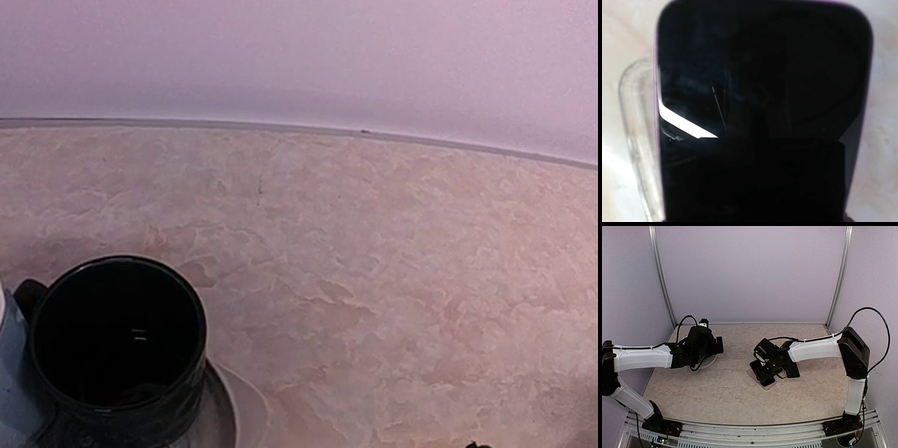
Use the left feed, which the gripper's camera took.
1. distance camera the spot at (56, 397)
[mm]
181 mm
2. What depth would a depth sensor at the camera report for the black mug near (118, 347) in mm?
268 mm
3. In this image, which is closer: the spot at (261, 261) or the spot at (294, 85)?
the spot at (261, 261)
